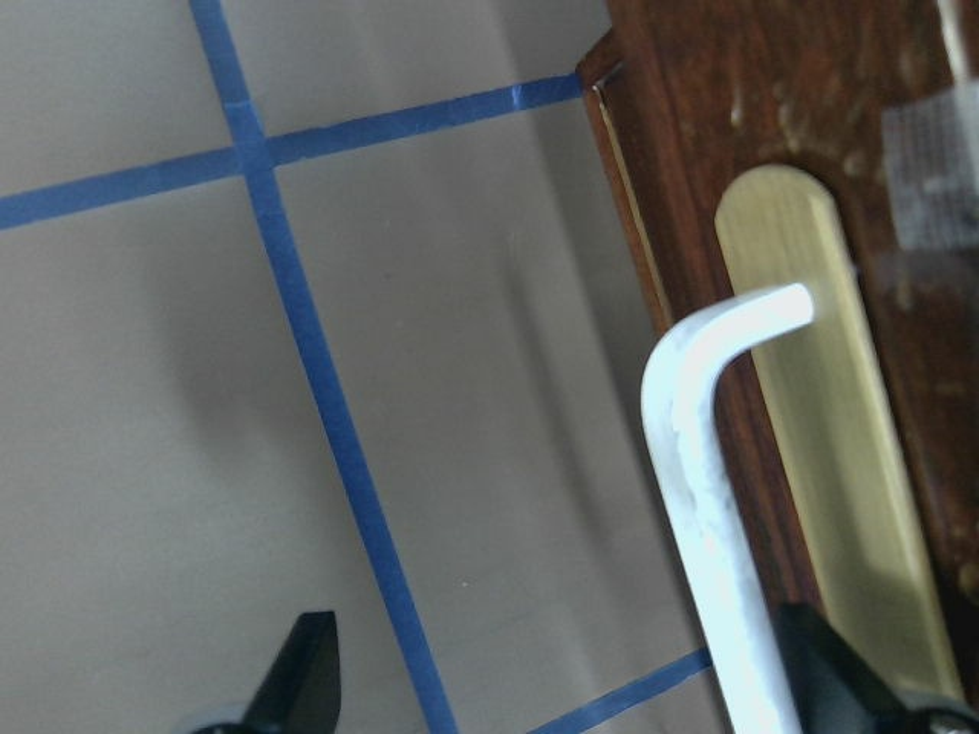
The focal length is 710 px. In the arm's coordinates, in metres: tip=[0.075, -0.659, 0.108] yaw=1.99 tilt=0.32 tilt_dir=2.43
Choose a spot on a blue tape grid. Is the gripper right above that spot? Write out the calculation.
Blue tape grid: pixel (253, 159)
Where the gripper would land: (445, 531)
Offset right in the picture ≈ -0.066 m
Offset up in the picture ≈ 0.134 m
Picture right, in the arm's axes = (cos(yaw), sin(yaw)) = (cos(1.99), sin(1.99)) = (-0.407, 0.913)
Picture up, in the arm's axes = (-sin(yaw), cos(yaw)) = (-0.913, -0.407)
Move = offset right · picture right + offset up · picture up = -0.066 · (-0.407, 0.913) + 0.134 · (-0.913, -0.407) = (-0.095, -0.115) m
Target = tip + move = (0.075, -0.659) + (-0.095, -0.115) = (-0.020, -0.774) m
Length of the move = √((-0.095)² + (-0.115)²) = 0.149 m
Lined up (within 0.02 m)? 0.149 ≥ 0.02, so no
